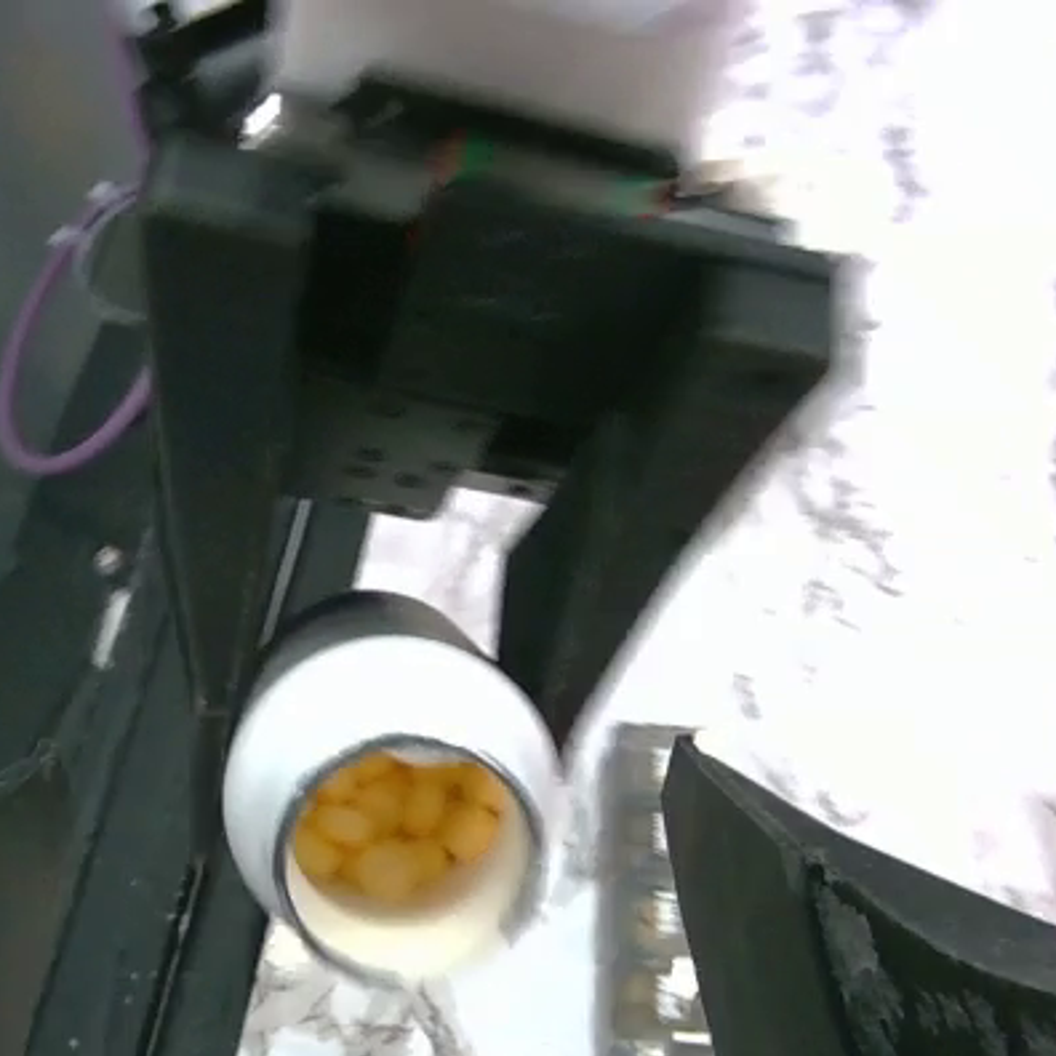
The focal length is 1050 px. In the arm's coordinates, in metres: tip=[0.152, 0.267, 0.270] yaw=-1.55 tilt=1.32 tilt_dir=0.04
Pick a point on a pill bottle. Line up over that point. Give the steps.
Pill bottle: at (393, 772)
Going straight down, the gripper lands at: (367, 783)
Offset right in the picture ~ 0.005 m
Offset up in the picture ~ -0.003 m
Picture right, in the arm's axes = (cos(yaw), sin(yaw)) = (cos(-1.55), sin(-1.55)) = (0.021, -1.000)
Picture up, in the arm's axes = (-sin(yaw), cos(yaw)) = (1.000, 0.021)
Move = offset right * picture right + offset up * picture up = 0.005 * (0.021, -1.000) + (-0.003) * (1.000, 0.021) = (-0.003, -0.005) m
New position = tip + move = (0.152, 0.267) + (-0.003, -0.005) = (0.149, 0.262) m
Distance to move = sqrt((-0.003)**2 + (-0.005)**2) = 0.006 m
Already lined up (within 0.02 m)? 0.006 < 0.02, so yes
